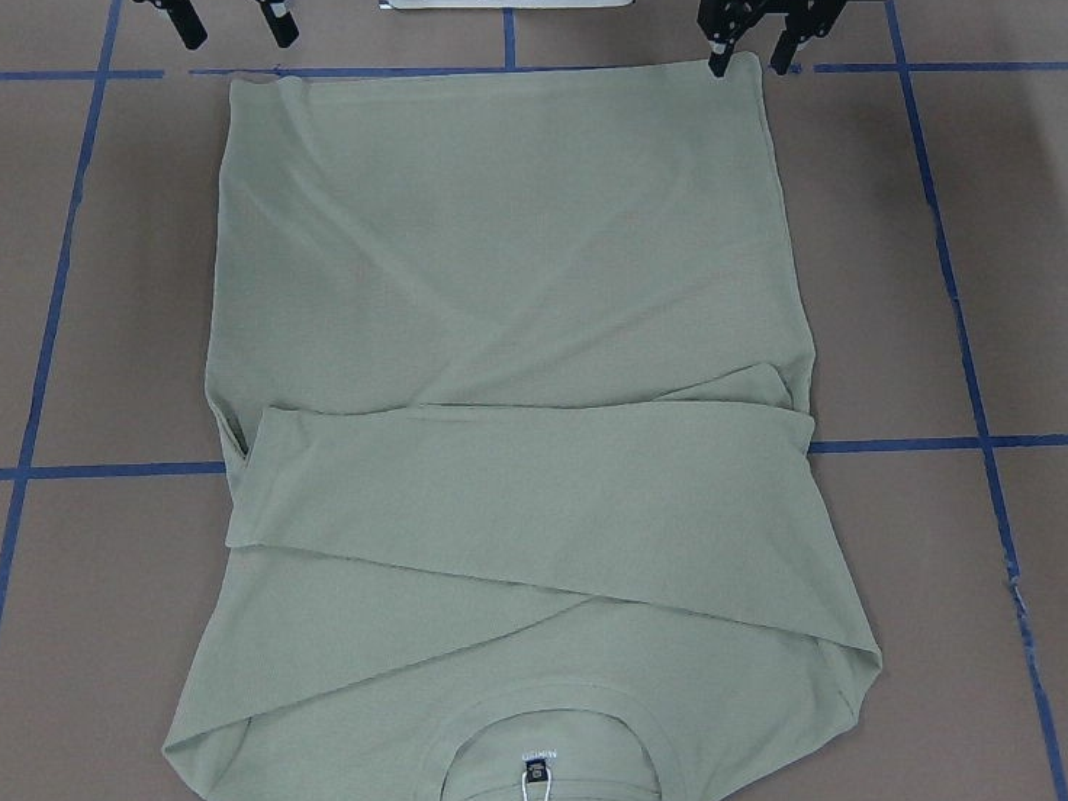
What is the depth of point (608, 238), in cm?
92.0
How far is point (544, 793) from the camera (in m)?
0.725
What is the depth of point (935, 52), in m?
1.031
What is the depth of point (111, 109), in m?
0.962
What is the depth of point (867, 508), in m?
0.830
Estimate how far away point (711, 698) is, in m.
0.758
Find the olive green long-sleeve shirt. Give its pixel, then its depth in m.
(530, 530), 0.801 m
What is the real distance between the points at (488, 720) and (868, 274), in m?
0.507
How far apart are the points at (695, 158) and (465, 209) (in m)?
0.226
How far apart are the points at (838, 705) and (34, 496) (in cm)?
65.2
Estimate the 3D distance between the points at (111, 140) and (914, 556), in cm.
81.5
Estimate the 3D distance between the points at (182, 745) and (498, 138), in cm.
57.6
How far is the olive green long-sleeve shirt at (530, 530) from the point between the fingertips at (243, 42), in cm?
45.3
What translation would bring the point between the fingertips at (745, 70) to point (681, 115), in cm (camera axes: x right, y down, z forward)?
-5.9, 3.9, 2.0
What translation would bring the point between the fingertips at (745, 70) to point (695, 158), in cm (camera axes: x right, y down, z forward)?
-4.8, 8.5, -0.2
